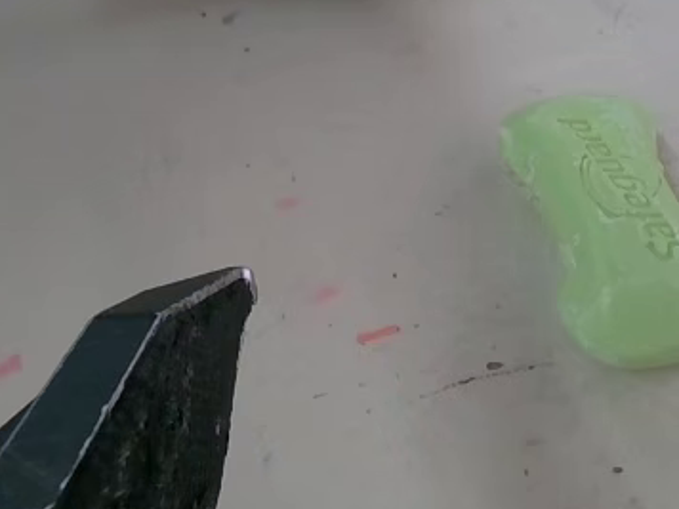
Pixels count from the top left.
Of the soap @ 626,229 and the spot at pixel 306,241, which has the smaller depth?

soap @ 626,229

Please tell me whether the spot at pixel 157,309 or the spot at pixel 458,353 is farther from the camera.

spot at pixel 458,353

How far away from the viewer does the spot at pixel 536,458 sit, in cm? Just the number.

16.9

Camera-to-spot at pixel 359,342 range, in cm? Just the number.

19.3

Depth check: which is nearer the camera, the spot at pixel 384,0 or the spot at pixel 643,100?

spot at pixel 643,100

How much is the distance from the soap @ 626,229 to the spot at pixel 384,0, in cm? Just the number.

16.0

